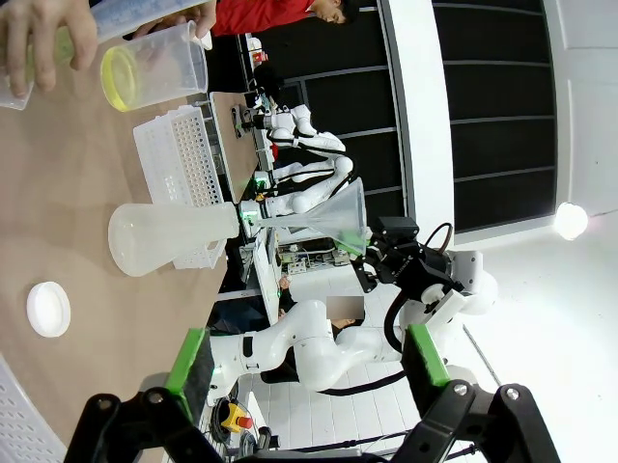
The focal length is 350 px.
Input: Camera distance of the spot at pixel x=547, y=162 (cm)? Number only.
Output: 432.2
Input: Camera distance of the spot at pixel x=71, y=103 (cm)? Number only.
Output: 33.5
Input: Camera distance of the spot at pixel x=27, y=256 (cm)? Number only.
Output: 24.7
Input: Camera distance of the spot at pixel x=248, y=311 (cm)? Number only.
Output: 253.4
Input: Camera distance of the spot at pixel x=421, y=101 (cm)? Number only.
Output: 410.5
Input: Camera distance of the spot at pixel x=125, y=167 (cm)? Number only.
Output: 47.0
